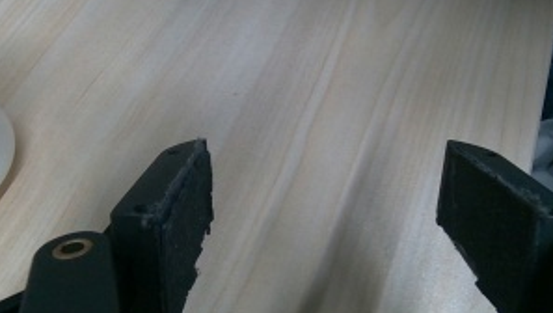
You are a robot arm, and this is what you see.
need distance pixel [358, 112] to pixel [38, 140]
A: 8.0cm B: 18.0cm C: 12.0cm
C
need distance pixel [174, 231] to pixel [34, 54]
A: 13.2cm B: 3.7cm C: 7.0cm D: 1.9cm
A
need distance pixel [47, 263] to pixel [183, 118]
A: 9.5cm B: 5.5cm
A
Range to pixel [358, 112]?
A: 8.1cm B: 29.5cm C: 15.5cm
C
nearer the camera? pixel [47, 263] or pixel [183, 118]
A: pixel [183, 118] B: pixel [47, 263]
B
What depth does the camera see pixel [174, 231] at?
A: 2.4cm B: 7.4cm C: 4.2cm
B
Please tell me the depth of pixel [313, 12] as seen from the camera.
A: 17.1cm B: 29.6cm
A
